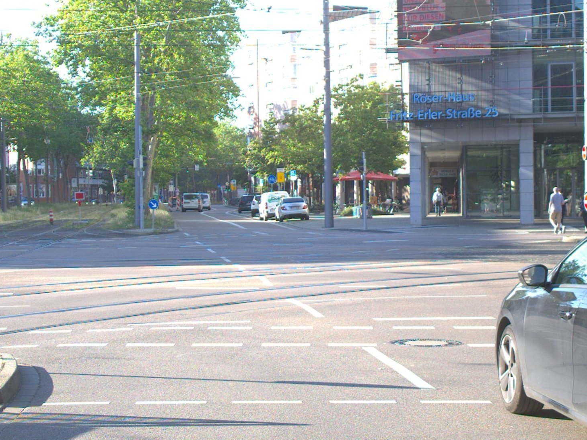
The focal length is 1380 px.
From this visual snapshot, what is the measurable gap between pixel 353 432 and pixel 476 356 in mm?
4596

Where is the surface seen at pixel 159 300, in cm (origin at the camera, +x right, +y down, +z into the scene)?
(-204, 122, 2095)

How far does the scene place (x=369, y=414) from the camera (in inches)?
390

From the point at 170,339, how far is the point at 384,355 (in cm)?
267

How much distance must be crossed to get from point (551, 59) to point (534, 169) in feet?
17.5

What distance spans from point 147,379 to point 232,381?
2.50ft

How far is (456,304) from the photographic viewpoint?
63.0 feet

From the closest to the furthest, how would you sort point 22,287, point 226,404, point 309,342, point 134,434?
point 134,434 < point 226,404 < point 309,342 < point 22,287

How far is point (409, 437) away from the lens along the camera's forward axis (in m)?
8.86

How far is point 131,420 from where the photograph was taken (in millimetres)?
9491

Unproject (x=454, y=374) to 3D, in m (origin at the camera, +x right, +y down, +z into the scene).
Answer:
(1.40, 1.34, 12.05)

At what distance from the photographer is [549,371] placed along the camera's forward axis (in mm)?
8789

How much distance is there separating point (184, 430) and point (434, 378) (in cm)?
320

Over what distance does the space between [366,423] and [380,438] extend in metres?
0.60

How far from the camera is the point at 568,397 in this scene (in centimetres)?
835

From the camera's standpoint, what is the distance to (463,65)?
6409cm

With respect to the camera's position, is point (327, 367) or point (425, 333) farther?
point (425, 333)

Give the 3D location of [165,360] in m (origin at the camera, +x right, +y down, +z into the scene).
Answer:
(-1.21, 1.32, 13.07)

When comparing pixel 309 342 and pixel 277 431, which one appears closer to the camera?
pixel 277 431

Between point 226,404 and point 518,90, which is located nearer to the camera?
point 226,404

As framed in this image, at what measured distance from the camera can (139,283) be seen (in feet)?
82.1

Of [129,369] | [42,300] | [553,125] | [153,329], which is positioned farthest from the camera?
[553,125]

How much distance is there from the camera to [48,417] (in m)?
9.66
